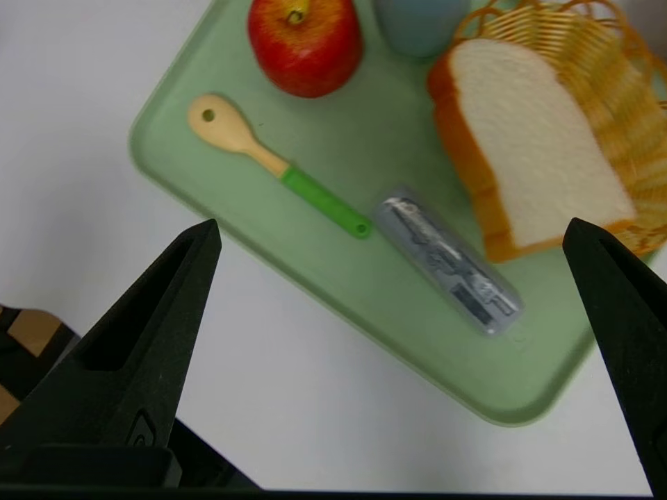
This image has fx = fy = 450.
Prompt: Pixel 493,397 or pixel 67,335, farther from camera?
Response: It would be pixel 67,335.

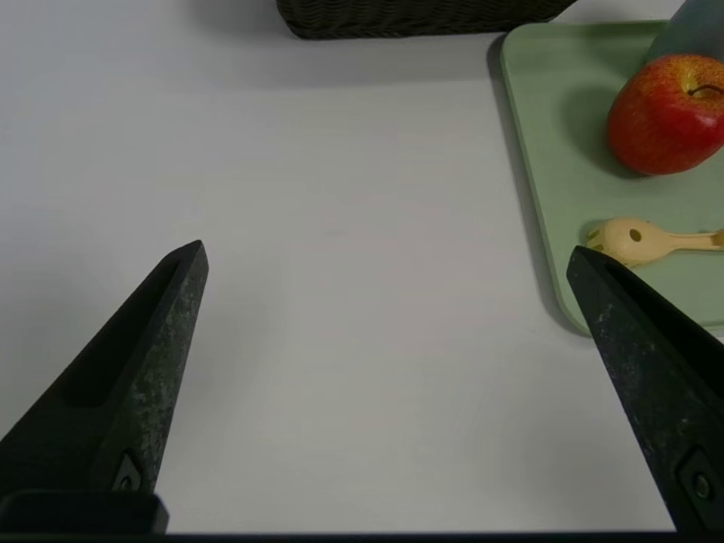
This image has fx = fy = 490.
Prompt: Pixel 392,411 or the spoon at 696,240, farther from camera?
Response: It would be the spoon at 696,240.

